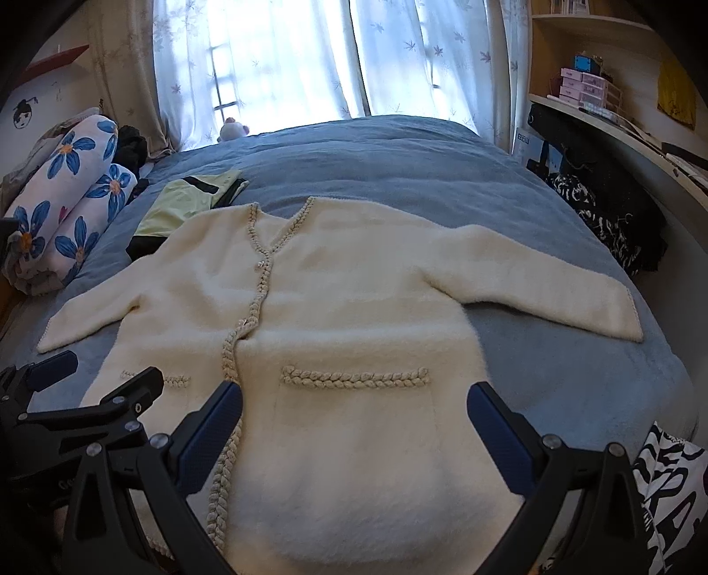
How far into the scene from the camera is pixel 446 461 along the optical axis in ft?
0.645

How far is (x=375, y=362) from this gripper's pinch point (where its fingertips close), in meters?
0.140

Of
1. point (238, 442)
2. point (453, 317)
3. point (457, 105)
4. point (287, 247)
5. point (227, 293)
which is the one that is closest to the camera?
point (238, 442)

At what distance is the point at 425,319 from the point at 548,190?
2.058 ft

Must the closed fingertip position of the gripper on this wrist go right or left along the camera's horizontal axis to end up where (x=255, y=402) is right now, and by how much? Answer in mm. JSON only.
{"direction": "left", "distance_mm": 99}

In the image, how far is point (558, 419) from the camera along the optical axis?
0.695 ft

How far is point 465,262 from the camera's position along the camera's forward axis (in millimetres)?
375

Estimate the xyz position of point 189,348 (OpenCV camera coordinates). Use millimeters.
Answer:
(-201, 53, 282)

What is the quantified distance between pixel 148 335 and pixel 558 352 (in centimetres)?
56.9

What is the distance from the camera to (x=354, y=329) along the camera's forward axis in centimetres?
30.8

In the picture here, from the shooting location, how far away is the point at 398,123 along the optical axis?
0.934 metres

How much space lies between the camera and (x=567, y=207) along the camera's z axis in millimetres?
509

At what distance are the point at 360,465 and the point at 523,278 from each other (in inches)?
13.30

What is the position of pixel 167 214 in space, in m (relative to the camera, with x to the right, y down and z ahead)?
(-0.461, -0.224, 0.525)

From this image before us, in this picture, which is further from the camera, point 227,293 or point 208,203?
point 208,203

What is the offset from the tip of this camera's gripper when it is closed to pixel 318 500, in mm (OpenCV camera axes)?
(-31, 121, 48)

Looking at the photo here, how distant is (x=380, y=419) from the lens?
230mm

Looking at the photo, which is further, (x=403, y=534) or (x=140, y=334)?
(x=140, y=334)

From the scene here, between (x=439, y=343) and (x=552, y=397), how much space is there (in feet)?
0.500

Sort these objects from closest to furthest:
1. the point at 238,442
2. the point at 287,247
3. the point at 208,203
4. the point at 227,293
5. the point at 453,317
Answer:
the point at 238,442 < the point at 453,317 < the point at 227,293 < the point at 287,247 < the point at 208,203

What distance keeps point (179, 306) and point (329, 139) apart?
799mm

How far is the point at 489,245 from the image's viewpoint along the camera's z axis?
39.8 cm

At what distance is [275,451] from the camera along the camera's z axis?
21.1 cm

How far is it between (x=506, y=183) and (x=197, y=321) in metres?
0.758

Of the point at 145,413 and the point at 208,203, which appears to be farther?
the point at 208,203

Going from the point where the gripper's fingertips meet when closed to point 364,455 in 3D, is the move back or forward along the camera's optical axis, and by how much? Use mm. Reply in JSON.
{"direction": "forward", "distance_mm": 78}

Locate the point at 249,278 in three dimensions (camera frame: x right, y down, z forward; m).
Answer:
(-0.161, -0.041, 0.389)
